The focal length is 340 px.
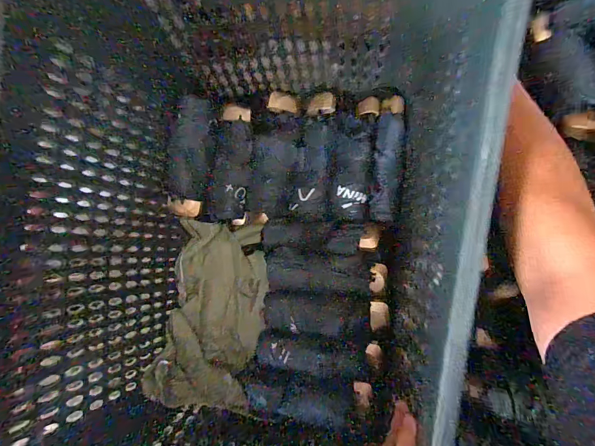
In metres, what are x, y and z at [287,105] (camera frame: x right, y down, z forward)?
(-0.014, -0.176, 0.510)

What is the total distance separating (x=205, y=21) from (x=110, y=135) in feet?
0.635

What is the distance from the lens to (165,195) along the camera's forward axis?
0.497 metres

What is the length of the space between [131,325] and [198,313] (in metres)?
0.109

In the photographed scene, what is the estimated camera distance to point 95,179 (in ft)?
1.305

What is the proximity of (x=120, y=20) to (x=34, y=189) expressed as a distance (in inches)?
8.61

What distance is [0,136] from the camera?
289 mm

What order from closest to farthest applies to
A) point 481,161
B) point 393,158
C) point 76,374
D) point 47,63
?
1. point 481,161
2. point 47,63
3. point 76,374
4. point 393,158

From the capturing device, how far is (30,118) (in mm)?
317

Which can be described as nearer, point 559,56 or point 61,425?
point 61,425

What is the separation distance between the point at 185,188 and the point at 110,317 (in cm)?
20.0

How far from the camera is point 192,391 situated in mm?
495

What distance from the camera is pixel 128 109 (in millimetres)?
426

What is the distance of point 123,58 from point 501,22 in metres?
0.392

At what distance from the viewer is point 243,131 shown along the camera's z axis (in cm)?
51.6

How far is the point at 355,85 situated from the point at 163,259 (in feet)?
1.237

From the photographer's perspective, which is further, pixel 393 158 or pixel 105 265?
pixel 393 158

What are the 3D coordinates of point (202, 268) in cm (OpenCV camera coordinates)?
(-15.3, 7.4, 55.0)

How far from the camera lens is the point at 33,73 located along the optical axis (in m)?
0.315

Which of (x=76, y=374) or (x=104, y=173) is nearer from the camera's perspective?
(x=76, y=374)

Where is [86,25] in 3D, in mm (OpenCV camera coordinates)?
(-224, -210, 363)

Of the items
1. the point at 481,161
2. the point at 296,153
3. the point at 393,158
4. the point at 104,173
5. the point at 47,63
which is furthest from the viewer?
the point at 296,153

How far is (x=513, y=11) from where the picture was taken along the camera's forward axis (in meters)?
0.229
